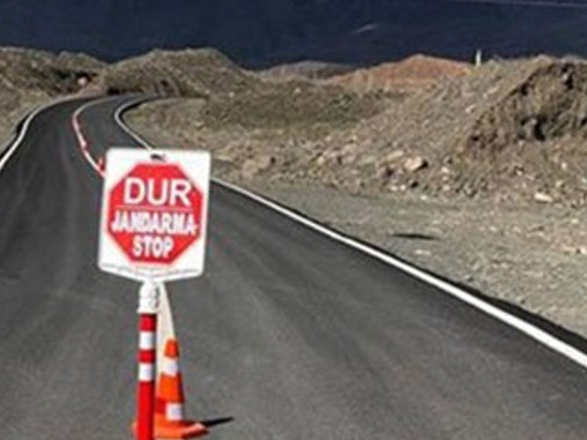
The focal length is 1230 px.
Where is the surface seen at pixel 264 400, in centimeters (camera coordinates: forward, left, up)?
(859, 21, -126)

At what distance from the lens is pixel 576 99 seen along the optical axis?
40.6 metres

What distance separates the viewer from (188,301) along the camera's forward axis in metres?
12.8

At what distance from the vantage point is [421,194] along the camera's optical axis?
3529 cm

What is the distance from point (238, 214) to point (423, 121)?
19196 millimetres

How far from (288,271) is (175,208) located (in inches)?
384

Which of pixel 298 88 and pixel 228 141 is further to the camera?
pixel 298 88

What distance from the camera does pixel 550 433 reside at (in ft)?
26.2

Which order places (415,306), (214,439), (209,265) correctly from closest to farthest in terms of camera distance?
1. (214,439)
2. (415,306)
3. (209,265)

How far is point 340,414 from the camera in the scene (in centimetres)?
824

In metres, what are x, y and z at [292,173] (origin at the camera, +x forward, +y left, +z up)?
(39.55, 0.04, 1.47)

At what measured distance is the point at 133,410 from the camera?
26.5 feet

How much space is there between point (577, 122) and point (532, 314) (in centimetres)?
2846

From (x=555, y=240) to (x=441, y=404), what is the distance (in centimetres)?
1626

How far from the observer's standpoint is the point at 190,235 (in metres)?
5.96

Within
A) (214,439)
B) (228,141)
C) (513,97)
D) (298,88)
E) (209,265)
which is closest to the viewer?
(214,439)

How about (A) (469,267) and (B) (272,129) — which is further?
(B) (272,129)

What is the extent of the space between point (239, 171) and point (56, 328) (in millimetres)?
29024

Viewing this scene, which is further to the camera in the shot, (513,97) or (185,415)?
(513,97)

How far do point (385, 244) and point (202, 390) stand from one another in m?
12.4

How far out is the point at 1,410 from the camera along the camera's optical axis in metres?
7.84

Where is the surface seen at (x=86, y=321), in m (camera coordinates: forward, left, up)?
(11.44, 1.95, -0.96)

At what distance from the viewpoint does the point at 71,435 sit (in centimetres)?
736
